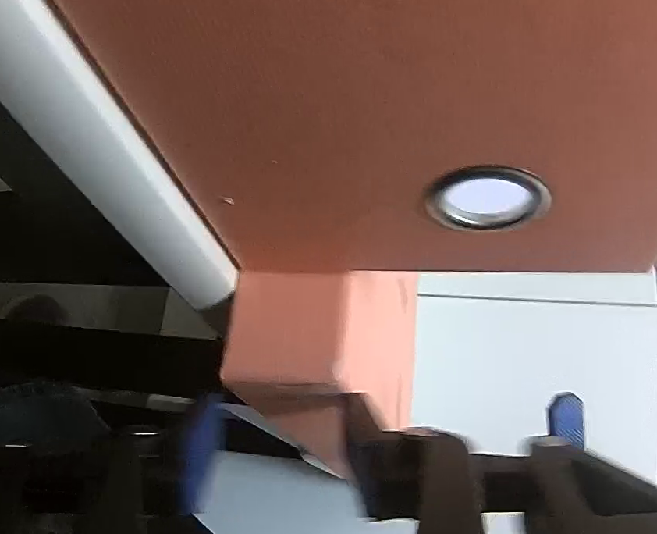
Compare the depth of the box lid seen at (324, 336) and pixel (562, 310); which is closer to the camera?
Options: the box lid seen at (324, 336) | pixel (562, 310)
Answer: the box lid seen at (324, 336)
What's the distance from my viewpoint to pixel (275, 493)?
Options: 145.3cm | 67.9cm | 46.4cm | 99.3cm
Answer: 67.9cm
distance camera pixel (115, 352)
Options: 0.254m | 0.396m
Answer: 0.396m
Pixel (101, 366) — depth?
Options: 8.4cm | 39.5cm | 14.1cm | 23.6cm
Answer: 39.5cm
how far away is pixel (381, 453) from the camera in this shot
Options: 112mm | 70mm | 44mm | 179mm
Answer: 112mm
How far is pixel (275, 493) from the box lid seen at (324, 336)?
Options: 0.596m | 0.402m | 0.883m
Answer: 0.596m
